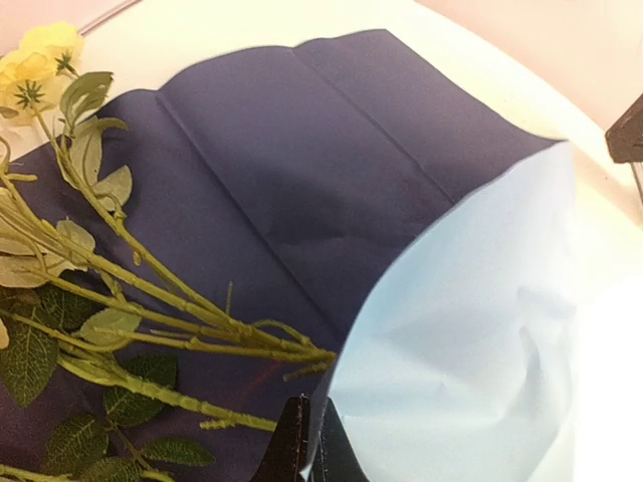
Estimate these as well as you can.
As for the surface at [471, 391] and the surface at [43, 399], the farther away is the surface at [471, 391].
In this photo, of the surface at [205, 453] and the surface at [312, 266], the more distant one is the surface at [312, 266].
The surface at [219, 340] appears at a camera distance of 15.6 centimeters.
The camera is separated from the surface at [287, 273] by 18.1 centimeters.
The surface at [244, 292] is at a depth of 17.0 centimeters.
